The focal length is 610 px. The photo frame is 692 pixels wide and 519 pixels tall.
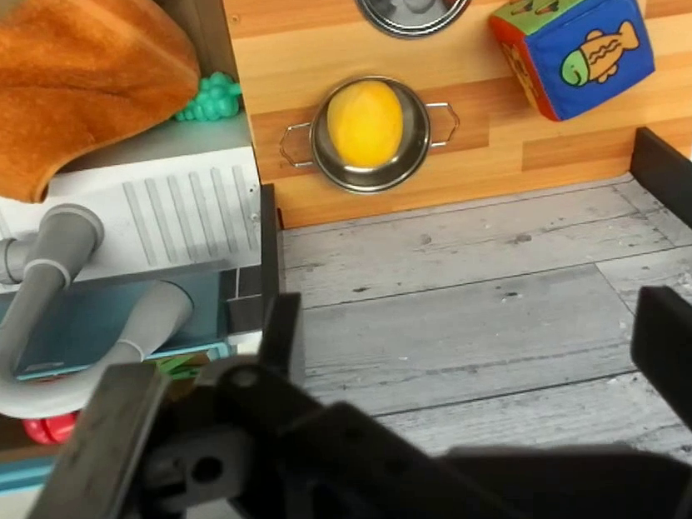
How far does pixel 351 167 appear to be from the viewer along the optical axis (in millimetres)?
507

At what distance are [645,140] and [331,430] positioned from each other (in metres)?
0.516

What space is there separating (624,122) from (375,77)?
231 mm

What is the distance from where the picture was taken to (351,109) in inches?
17.95

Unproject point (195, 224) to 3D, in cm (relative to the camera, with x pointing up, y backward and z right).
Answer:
(3.1, -54.3, -13.2)

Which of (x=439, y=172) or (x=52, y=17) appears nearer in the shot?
(x=52, y=17)

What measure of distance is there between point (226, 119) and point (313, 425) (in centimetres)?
51.1

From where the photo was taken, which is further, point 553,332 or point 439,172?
point 439,172

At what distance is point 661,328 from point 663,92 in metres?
0.452

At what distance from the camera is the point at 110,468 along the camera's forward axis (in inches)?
3.47

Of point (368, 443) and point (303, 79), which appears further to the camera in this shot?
point (303, 79)

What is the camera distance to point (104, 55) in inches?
18.39

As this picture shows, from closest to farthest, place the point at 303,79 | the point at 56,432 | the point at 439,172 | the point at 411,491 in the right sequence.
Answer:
the point at 411,491 → the point at 56,432 → the point at 303,79 → the point at 439,172

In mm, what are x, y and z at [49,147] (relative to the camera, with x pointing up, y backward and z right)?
(80, -448, -213)

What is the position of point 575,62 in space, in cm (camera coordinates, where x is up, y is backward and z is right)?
(13.4, -40.6, 15.6)

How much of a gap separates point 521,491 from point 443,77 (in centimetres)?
45.3

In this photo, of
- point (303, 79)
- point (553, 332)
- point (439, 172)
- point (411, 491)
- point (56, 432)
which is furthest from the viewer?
point (439, 172)

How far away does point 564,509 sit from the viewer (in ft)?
0.265

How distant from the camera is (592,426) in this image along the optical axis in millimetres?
330

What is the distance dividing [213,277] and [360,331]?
0.519 feet

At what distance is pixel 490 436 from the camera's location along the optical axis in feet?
1.095

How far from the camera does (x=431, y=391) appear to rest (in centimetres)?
36.8

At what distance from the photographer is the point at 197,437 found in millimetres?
104
